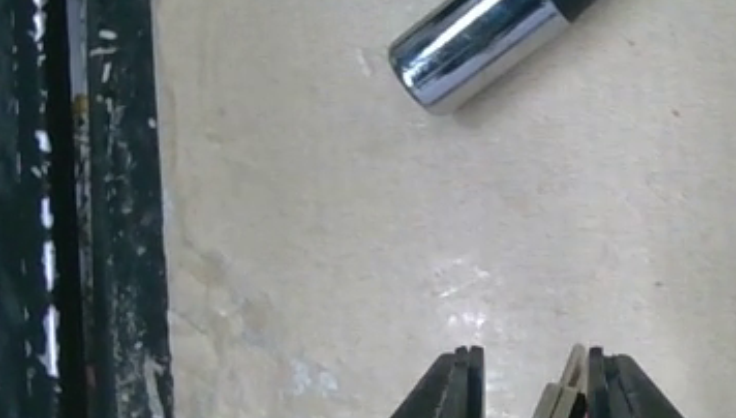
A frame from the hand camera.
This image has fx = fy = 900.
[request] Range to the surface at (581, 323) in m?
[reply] approx. 0.211 metres
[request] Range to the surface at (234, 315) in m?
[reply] approx. 0.253 metres
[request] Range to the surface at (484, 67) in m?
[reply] approx. 0.206 metres
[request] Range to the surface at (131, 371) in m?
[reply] approx. 0.268 metres
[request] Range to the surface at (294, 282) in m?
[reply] approx. 0.245 metres
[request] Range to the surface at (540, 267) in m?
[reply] approx. 0.215 metres
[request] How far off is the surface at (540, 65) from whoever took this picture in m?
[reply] approx. 0.215 metres
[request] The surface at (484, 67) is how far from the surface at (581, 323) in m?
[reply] approx. 0.065 metres
